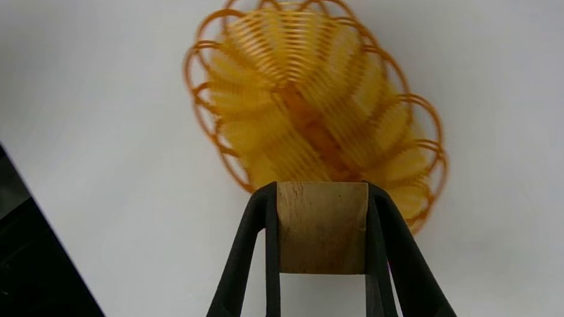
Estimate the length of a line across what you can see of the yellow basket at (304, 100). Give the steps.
Real span ≈ 19.9 cm
Edges: (184, 67), (441, 131)
Apparent span = √((441 - 184)² + (131 - 67)²) = 265 px
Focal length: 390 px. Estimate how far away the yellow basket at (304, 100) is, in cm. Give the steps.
Depth = focal length · real span / apparent span = 390 · 19.9 / 265 = 29.3 cm
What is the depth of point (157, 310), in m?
0.289
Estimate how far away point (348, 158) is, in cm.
26.2
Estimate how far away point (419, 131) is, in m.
0.282
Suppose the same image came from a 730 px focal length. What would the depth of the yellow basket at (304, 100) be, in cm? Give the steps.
Depth = focal length · real span / apparent span = 730 · 19.9 / 265 = 54.8 cm
